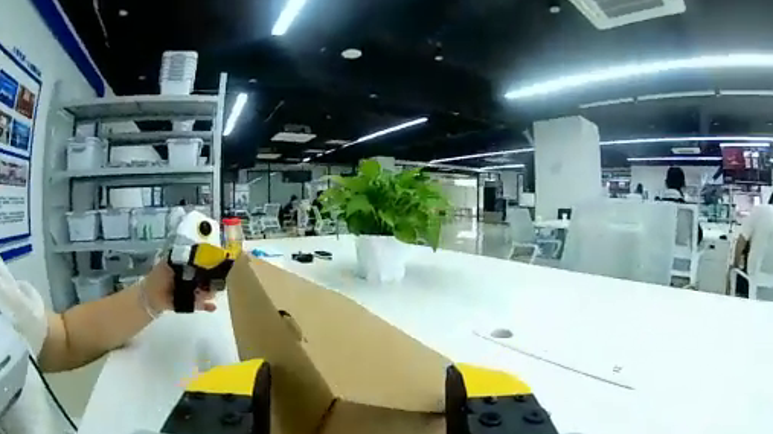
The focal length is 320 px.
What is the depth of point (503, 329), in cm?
50.2
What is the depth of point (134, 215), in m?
2.13
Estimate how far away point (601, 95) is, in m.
3.32
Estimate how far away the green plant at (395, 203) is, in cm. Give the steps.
Real size ≈ 34.5 cm
Opposite edges: (328, 189), (448, 214)
Apparent size = √((448 − 328)² + (214 − 189)²) = 123 px
Distance from the camera = focal length × real size ÷ apparent size = 320 × 34.5 ÷ 123 = 89.8 cm
